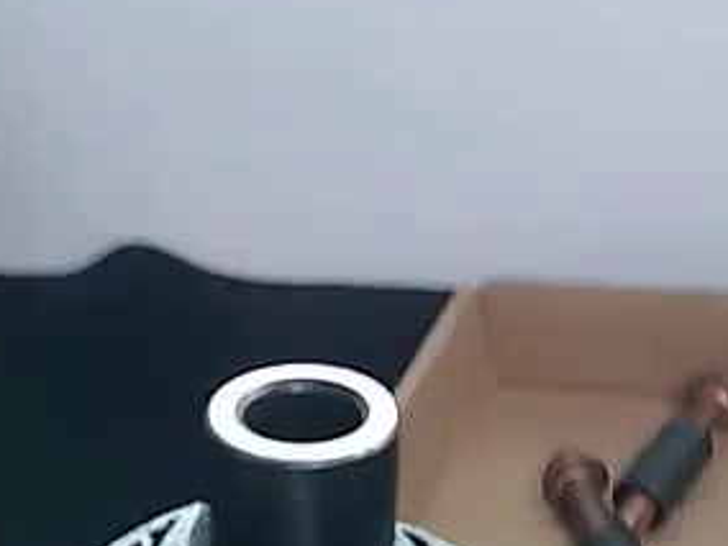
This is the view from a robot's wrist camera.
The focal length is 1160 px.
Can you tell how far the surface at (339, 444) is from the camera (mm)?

~115 millimeters.

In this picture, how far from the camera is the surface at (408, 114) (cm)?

~46.7 centimeters.

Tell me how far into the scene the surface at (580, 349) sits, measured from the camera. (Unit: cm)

~40.4 centimeters.

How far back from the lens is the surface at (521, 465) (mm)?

~378 millimeters.

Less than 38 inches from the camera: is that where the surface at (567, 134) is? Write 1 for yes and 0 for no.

1

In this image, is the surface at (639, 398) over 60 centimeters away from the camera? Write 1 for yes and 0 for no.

0

